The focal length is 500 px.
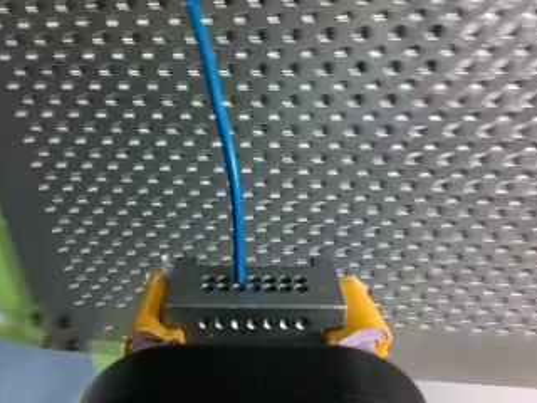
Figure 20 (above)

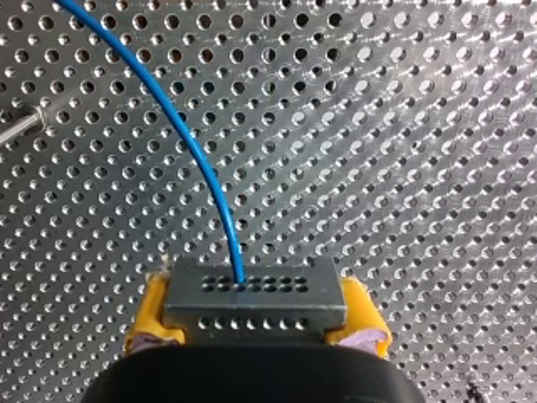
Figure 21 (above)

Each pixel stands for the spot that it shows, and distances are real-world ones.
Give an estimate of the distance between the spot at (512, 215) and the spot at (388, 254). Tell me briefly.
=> About 89 mm.
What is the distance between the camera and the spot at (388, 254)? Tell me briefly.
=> Roughly 380 mm from the viewpoint.
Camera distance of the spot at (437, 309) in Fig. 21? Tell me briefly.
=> Looks like 400 mm.
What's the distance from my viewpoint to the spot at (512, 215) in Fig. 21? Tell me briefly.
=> Estimated at 367 mm.
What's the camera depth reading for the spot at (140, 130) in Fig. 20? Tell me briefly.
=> Somewhere near 350 mm.
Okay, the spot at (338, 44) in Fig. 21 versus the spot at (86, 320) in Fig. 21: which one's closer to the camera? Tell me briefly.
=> the spot at (338, 44) in Fig. 21
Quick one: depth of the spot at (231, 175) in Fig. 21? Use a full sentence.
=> The camera is 356 mm from the spot at (231, 175) in Fig. 21.
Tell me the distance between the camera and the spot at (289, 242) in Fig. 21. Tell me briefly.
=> It's about 378 mm away.
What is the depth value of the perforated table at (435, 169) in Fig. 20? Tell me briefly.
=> Depth: 338 mm.
